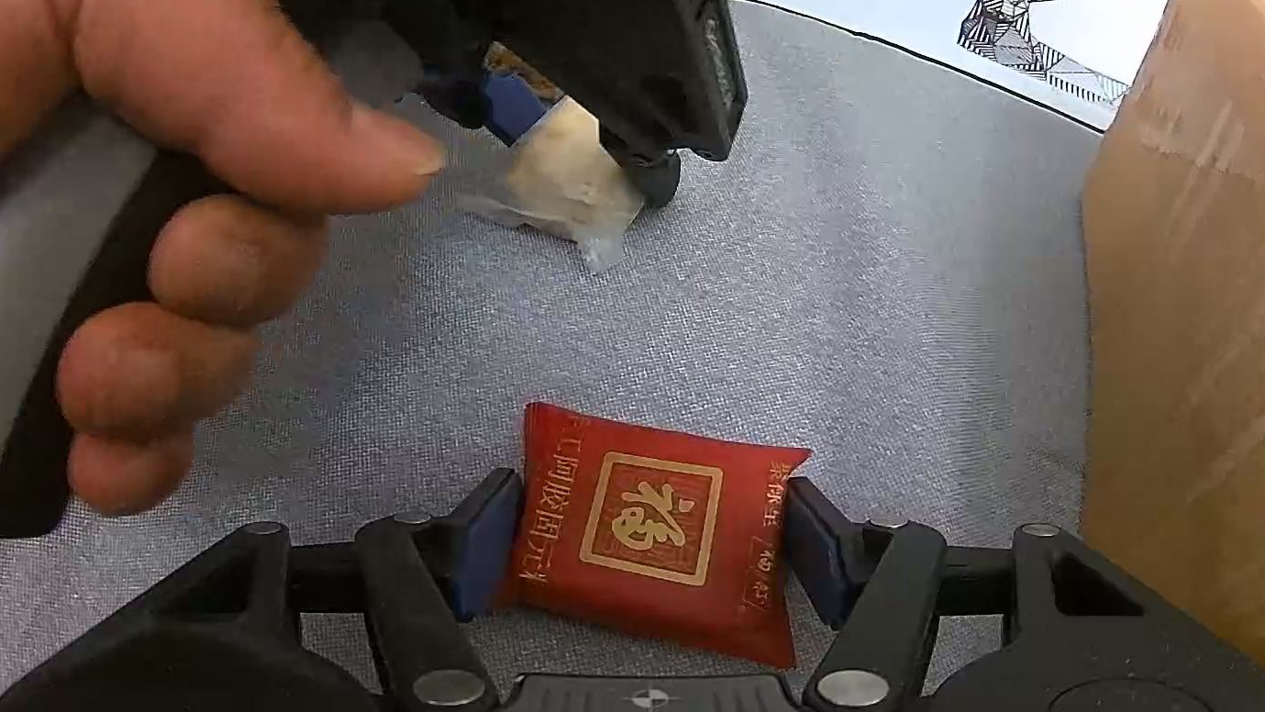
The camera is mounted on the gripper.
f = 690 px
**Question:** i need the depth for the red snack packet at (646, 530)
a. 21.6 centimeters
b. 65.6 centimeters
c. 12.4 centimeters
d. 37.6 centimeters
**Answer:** c

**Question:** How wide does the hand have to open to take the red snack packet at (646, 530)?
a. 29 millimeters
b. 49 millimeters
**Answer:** b

